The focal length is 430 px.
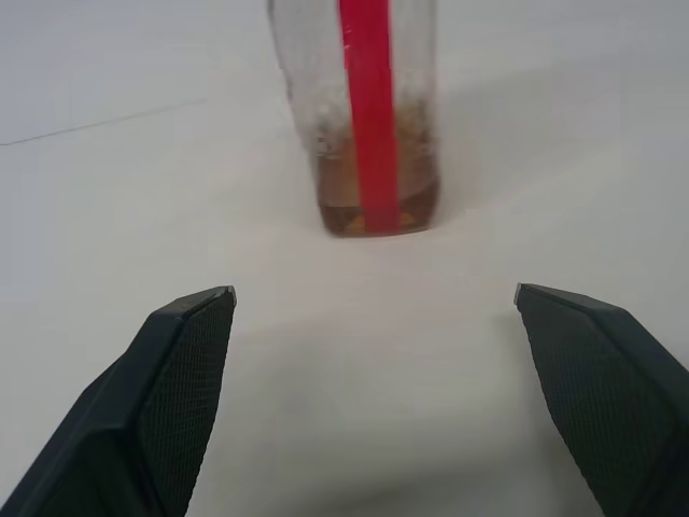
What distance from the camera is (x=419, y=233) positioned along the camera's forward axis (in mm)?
158

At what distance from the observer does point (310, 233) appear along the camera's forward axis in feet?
0.55

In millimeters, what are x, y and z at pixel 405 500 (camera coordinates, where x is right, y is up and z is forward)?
(13, -53, 94)

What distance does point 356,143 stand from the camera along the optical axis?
0.449 feet

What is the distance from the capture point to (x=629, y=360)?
0.07 meters

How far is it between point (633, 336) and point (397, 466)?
0.191 feet

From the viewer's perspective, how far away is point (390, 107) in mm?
127

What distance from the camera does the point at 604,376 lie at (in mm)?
69

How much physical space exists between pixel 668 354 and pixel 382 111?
0.310 feet

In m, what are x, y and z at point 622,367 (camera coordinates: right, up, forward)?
(0.043, -0.017, 0.065)

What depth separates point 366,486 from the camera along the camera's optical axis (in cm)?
9.6

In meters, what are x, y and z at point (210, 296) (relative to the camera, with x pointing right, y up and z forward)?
(-0.029, -0.008, 0.090)

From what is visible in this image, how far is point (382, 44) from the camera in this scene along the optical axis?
0.11 meters

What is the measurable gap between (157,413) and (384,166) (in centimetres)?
10.5

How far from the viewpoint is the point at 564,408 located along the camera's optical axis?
0.08m
